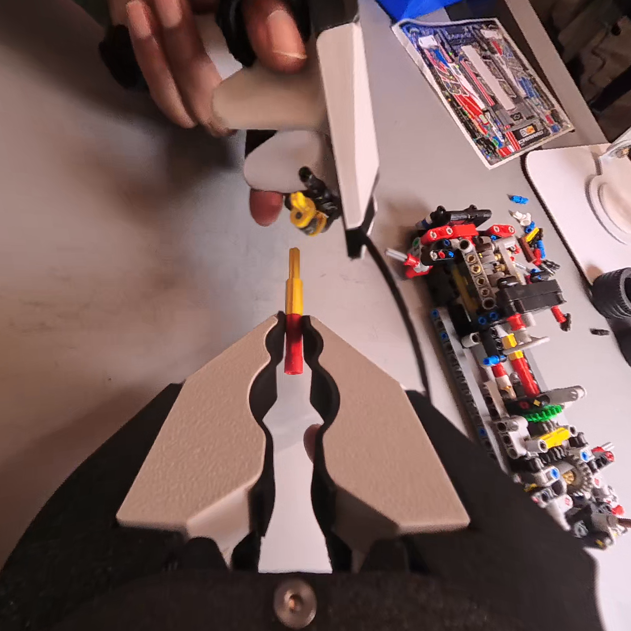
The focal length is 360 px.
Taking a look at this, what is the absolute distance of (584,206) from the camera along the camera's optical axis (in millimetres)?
396

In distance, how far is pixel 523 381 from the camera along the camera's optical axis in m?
0.23

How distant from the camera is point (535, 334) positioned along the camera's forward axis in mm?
294

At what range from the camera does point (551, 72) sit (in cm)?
49.4

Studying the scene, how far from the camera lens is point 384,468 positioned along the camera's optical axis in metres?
0.07

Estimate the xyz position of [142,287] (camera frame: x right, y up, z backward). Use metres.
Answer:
(-0.087, 0.012, -0.178)

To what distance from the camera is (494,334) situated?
232mm

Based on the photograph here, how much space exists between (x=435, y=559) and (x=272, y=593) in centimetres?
2.7

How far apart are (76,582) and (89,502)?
0.046ft

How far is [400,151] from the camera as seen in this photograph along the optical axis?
308mm

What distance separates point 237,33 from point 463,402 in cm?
22.5

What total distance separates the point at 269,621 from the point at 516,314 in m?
0.21

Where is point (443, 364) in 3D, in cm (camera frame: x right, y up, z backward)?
(8.5, -3.5, -24.2)

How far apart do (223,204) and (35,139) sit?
9.6 centimetres

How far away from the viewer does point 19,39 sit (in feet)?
0.66

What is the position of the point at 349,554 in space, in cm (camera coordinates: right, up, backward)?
(1.6, -11.8, -16.6)

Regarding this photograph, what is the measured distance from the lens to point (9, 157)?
175 millimetres
